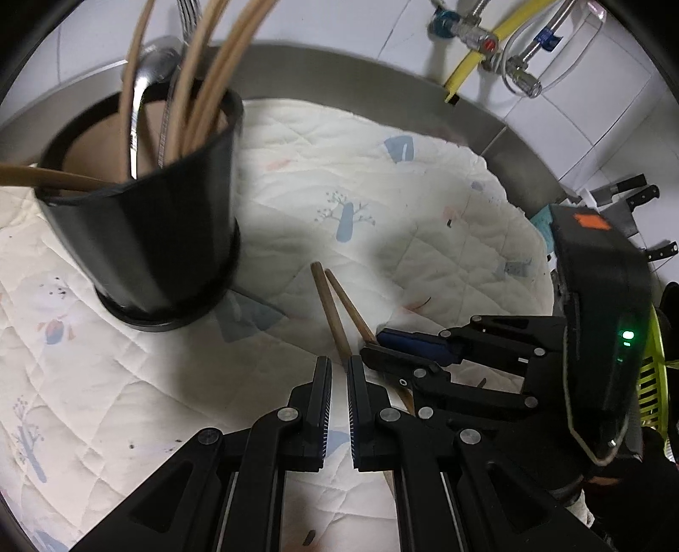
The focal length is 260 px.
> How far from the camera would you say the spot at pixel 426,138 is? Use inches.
Around 11.7in
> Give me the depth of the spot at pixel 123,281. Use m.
Around 0.087m
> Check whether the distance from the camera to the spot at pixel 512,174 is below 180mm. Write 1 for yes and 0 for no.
0
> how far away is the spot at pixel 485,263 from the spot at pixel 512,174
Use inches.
Around 10.4in
